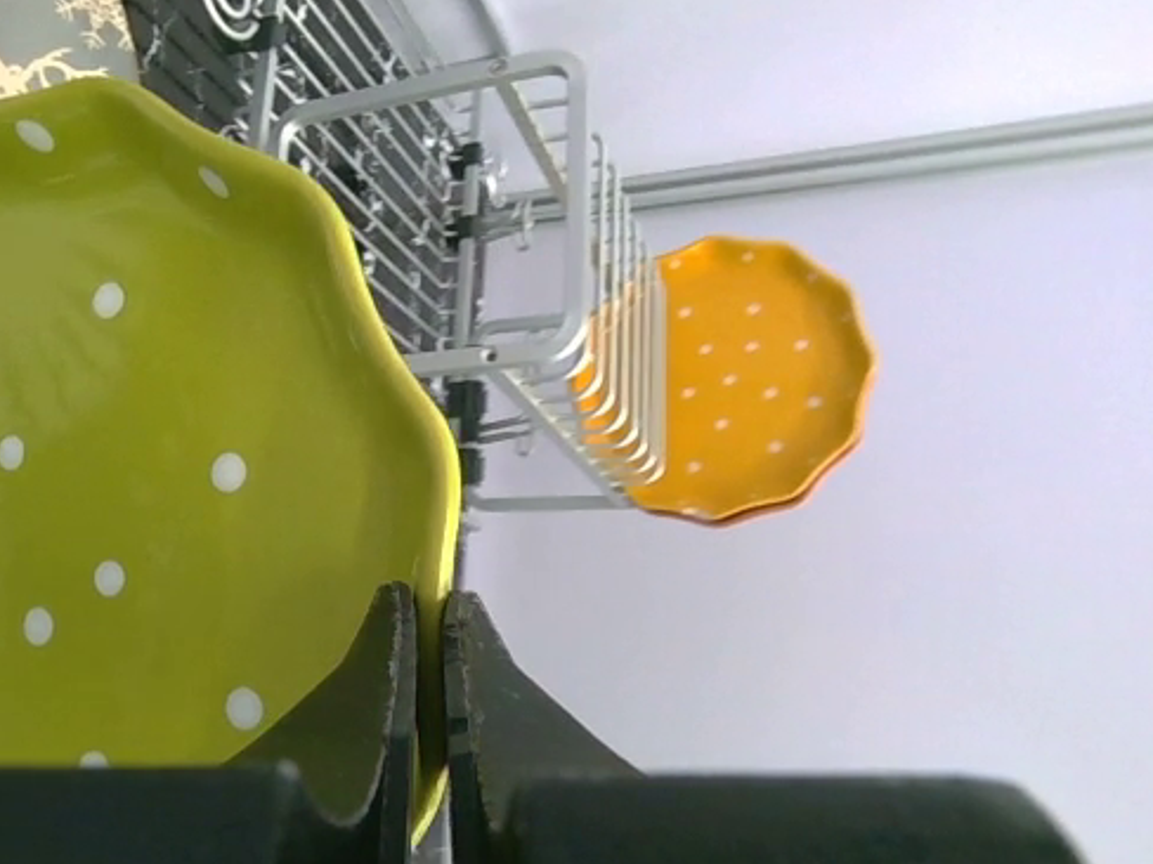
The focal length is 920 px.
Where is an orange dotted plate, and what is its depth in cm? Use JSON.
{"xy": [771, 355], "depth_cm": 61.2}
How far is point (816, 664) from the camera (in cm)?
81.9
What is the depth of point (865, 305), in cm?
86.8
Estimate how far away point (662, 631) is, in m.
0.88
